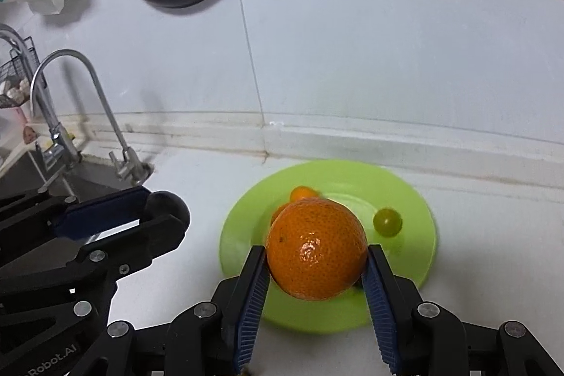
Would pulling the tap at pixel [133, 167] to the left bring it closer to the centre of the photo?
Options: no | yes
no
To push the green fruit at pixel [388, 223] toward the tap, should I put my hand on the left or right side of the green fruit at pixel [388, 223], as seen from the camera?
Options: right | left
right
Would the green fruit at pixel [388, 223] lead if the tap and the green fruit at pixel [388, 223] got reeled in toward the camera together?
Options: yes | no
yes
